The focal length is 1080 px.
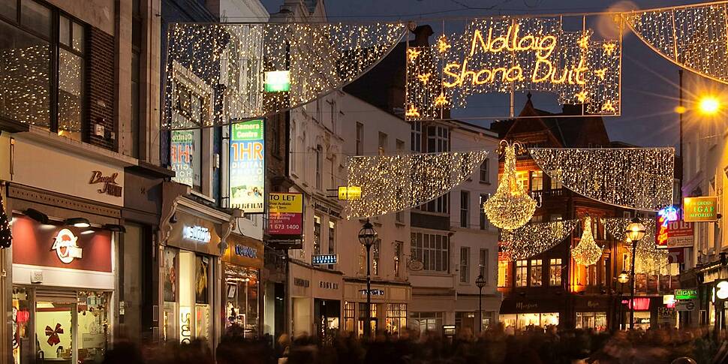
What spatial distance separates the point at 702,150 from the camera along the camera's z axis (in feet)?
137

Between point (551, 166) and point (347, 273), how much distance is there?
1473 cm

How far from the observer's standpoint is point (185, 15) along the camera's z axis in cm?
2450

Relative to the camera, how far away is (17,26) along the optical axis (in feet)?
56.0

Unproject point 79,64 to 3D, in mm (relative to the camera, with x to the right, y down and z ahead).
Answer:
(-5140, -2113, 19406)

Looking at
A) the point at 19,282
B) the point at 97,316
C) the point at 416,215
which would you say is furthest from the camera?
the point at 416,215

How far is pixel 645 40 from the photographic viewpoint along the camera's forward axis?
17828 mm

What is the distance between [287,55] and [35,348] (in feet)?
34.2

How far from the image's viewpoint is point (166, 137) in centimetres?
2312

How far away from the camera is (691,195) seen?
46312 millimetres

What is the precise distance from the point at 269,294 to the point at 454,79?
1749cm

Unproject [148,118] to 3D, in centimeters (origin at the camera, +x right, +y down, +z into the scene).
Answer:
(-435, -129, 2167)

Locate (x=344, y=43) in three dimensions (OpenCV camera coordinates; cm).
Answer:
(-35, -245, 1897)

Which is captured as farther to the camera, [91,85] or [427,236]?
[427,236]

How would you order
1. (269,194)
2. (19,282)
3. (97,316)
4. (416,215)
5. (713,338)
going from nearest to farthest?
(19,282) < (97,316) < (713,338) < (269,194) < (416,215)

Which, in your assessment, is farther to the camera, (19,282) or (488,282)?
(488,282)

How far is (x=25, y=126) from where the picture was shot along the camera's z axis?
1602 centimetres

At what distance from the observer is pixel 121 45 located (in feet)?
67.7

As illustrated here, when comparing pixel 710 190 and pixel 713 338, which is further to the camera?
pixel 710 190

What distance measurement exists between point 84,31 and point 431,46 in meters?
6.34

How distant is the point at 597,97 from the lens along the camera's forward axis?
64.9ft

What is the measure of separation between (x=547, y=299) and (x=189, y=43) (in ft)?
188

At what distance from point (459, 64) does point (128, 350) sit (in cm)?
1058
